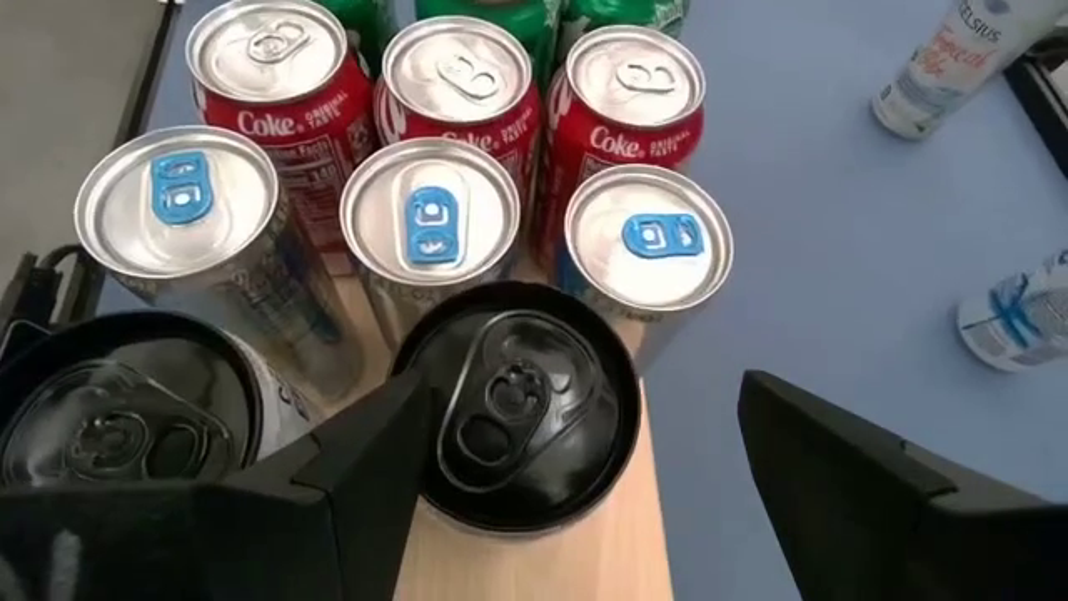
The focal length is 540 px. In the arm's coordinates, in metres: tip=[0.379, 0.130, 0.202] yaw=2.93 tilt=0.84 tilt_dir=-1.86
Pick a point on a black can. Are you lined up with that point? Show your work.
Black can: pixel (514, 406)
Spot straight below the gripper: (581, 415)
Gap right in the picture ≈ -0.016 m
Gap up in the picture ≈ 0.002 m
Picture right, in the arm's axes = (cos(yaw), sin(yaw)) = (cos(2.93), sin(2.93)) = (-0.978, 0.210)
Picture up, in the arm's axes = (-sin(yaw), cos(yaw)) = (-0.210, -0.978)
Move = gap right · picture right + gap up · picture up = -0.016 · (-0.978, 0.210) + 0.002 · (-0.210, -0.978) = (0.015, -0.005) m
Goal = tip + move = (0.379, 0.130) + (0.015, -0.005) = (0.394, 0.125) m
Length of the move = √(0.015² + (-0.005)²) = 0.016 m
Lined up (within 0.02 m)? 0.016 < 0.02, so yes
